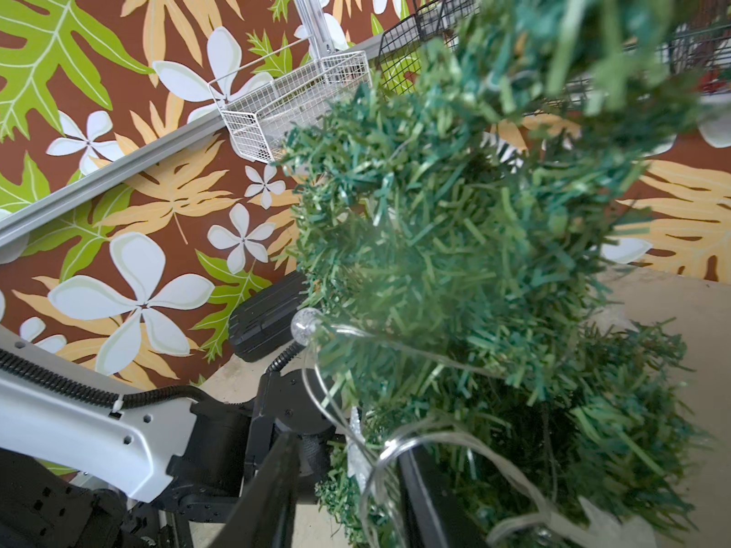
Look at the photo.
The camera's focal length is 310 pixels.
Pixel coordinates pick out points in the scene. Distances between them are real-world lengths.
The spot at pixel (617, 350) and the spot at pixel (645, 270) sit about 45 cm from each other.
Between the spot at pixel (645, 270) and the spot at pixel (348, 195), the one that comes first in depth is the spot at pixel (348, 195).
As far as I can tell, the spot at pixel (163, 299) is 60 cm from the camera.
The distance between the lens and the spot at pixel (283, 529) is 8 cm.
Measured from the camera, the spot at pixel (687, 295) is 44 cm away.
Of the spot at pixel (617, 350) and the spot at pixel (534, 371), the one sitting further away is the spot at pixel (617, 350).
